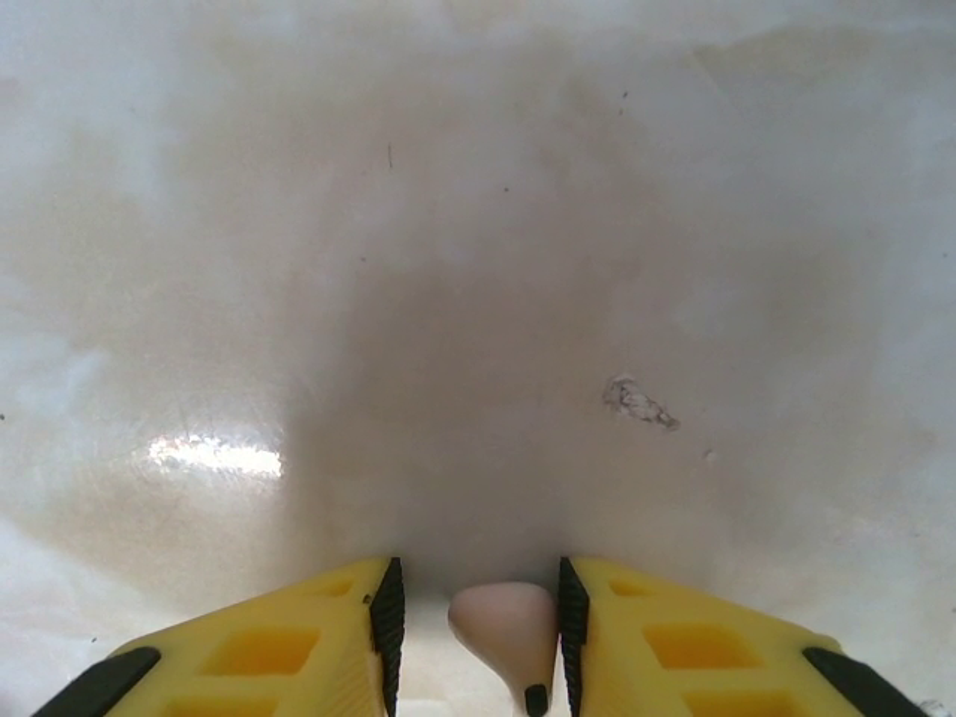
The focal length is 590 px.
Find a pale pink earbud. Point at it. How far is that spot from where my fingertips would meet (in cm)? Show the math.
Where the fingertips would meet: at (482, 586), depth ~ 9.3 cm
Pale pink earbud: at (505, 620), depth ~ 8.8 cm
Ahead = object depth - fingertip depth = 8.8 - 9.3 = -0.5 cm
Right of the fingertips ~ 0.3 cm
Down from the fingertips ~ 0.3 cm
Total distance = sqrt(ahead**2 + right**2 + down**2) = sqrt((-0.5)**2 + 0.3**2 + 0.3**2) = 0.7 cm
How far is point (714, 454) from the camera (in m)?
0.085
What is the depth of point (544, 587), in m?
0.093
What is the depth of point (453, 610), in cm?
9.0
